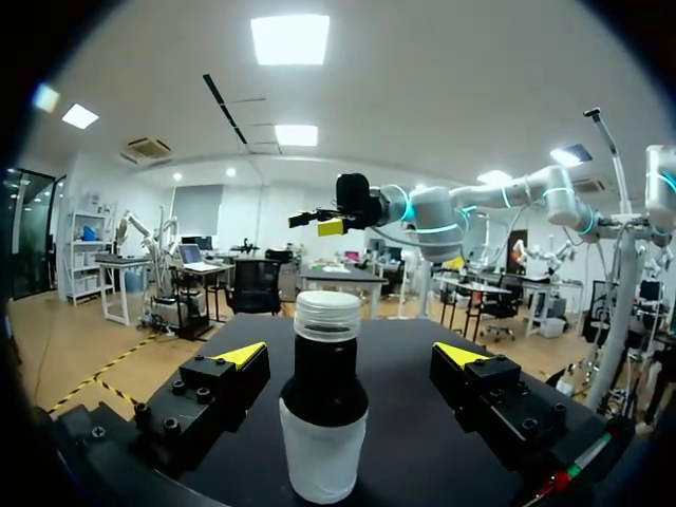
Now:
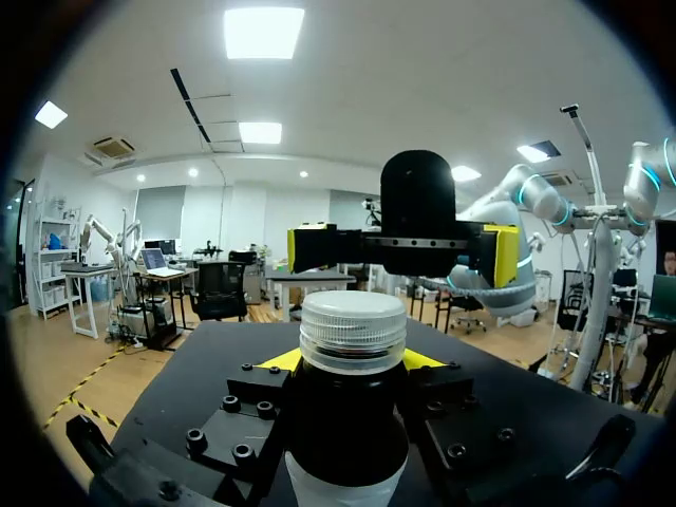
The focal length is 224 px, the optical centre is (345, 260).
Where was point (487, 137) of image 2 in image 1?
[520, 141]
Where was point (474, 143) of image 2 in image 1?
[507, 146]
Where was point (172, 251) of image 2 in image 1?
[209, 247]
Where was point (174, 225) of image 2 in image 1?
[211, 222]
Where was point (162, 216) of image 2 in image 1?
[199, 213]
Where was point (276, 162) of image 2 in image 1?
[313, 163]
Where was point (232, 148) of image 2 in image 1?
[269, 149]
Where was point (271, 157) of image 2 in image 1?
[309, 159]
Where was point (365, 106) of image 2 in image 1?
[399, 110]
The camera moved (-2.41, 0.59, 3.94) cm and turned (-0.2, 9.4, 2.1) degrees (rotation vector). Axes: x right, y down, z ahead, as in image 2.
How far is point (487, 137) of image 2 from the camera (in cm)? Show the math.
Same point in image 1: (520, 141)
Lens distortion: too large to triangulate
Estimated depth ≈ 182.5 cm
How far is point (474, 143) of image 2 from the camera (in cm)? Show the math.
Same point in image 1: (507, 146)
Lens distortion: too large to triangulate
Estimated depth ≈ 200.2 cm
